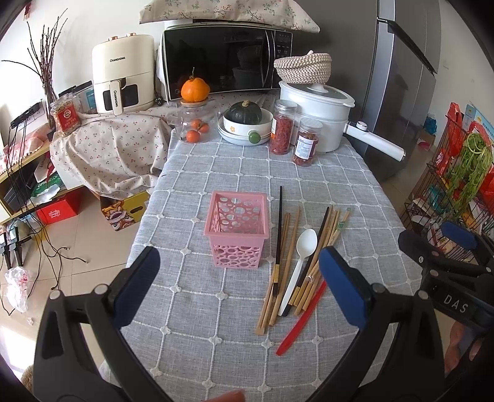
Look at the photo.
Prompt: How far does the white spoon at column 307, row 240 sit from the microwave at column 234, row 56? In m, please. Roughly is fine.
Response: 0.58 m.

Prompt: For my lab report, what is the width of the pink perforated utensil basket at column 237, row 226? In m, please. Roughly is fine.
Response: 0.08 m.

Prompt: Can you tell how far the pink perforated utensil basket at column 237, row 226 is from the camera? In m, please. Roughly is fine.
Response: 0.31 m.

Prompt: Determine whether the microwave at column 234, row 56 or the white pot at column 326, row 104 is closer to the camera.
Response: The white pot.

